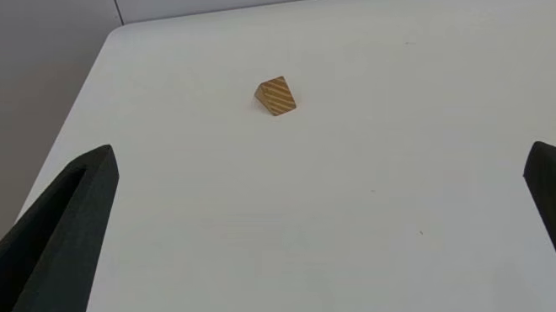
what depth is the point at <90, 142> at approx. 52.4 centimeters
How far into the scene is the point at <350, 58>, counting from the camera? approx. 58.5 centimeters
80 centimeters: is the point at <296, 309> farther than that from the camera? no
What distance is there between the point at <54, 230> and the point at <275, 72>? approx. 50.0 centimeters
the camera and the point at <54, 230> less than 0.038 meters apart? no
